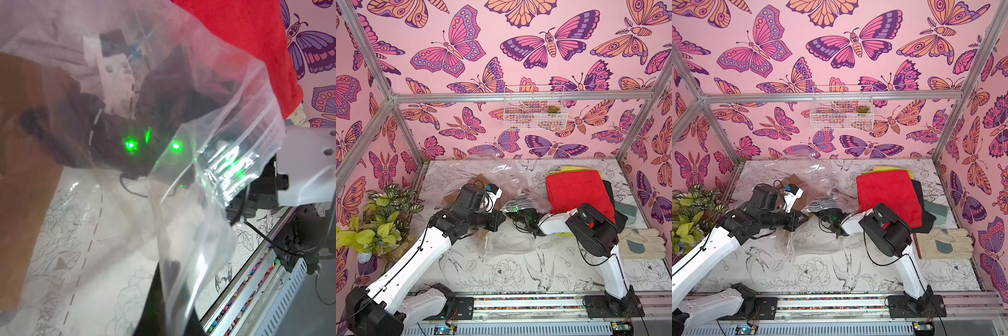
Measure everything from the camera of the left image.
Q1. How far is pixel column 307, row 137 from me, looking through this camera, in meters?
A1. 0.159 meters

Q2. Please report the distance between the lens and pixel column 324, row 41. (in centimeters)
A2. 50.9 centimeters

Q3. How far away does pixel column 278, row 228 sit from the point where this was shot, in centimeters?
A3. 45.1 centimeters

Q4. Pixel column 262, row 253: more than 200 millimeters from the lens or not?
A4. yes

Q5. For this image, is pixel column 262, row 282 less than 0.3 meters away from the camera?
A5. no

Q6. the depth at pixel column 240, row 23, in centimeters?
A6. 31.0 centimeters

